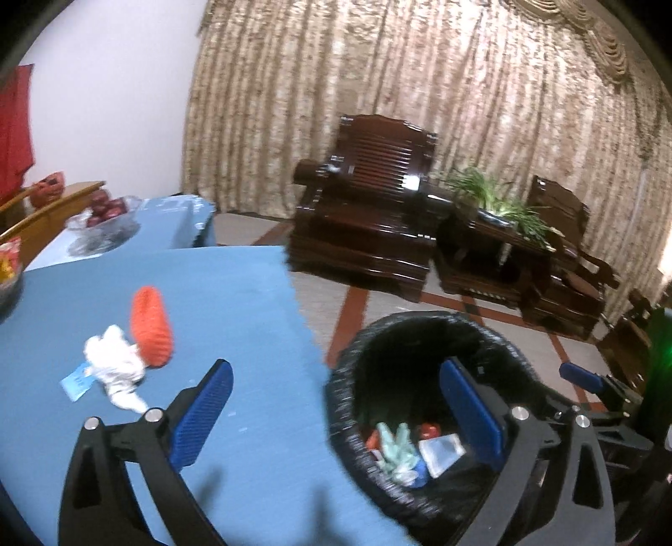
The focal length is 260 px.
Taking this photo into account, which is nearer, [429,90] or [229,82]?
[429,90]

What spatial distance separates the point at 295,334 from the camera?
388 millimetres

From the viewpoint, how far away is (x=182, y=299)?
39.5 centimetres

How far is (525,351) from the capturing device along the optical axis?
1138 millimetres

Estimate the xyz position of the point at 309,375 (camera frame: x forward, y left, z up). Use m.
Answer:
(0.326, 0.035, -0.119)

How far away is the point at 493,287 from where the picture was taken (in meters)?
1.49

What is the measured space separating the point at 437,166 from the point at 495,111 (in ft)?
2.34

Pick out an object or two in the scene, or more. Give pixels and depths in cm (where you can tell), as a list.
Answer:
- small blue tag (78, 380)
- orange net sleeve (151, 332)
- black-lined trash bin (419, 315): 40.9 cm
- blue table (230, 294): 43.2 cm
- green rubber glove (395, 445): 41.5 cm
- glass fruit bowl (101, 214)

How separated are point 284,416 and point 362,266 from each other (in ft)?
3.77

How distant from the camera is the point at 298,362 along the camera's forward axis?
0.34 m

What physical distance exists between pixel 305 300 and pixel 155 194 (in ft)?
5.93

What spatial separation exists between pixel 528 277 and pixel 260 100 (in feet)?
8.17

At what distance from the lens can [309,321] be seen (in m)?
1.15

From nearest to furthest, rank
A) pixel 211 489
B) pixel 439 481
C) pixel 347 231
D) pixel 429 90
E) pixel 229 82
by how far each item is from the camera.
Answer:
pixel 211 489 → pixel 439 481 → pixel 347 231 → pixel 429 90 → pixel 229 82

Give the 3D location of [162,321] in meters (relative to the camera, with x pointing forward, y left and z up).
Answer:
(0.285, 0.231, -0.048)

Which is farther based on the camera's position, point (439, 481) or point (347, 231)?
point (347, 231)

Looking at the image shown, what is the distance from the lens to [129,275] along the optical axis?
0.41 meters

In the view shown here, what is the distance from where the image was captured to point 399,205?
66.52 inches
